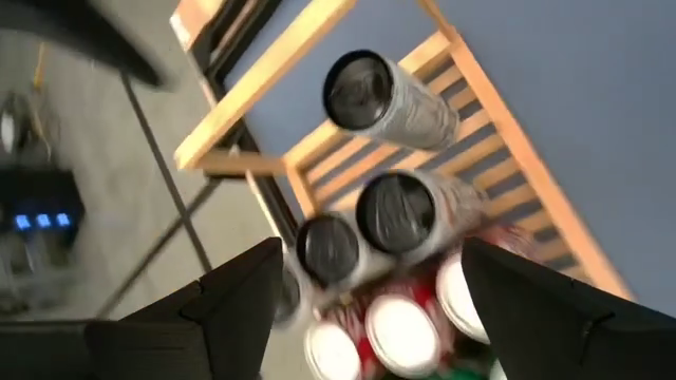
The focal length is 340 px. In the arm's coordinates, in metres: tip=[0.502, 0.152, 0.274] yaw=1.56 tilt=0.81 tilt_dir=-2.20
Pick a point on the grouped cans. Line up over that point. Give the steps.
Grouped cans: pixel (396, 211)
Going straight down, the gripper lands at: (524, 235)
Gap right in the image ≈ -0.048 m
Gap up in the image ≈ 0.016 m
Image right, in the arm's axes = (cos(yaw), sin(yaw)) = (cos(1.56), sin(1.56)) = (0.011, 1.000)
Image up, in the arm's axes = (-sin(yaw), cos(yaw)) = (-1.000, 0.011)
Move = gap right × image right + gap up × image up = -0.048 × (0.011, 1.000) + 0.016 × (-1.000, 0.011) = (-0.017, -0.048) m
New position = tip + move = (0.502, 0.152) + (-0.017, -0.048) = (0.485, 0.104) m
Length of the move = √((-0.017)² + (-0.048)²) = 0.051 m
Lined up before moving (within 0.02 m)? 0.051 ≥ 0.02, so no
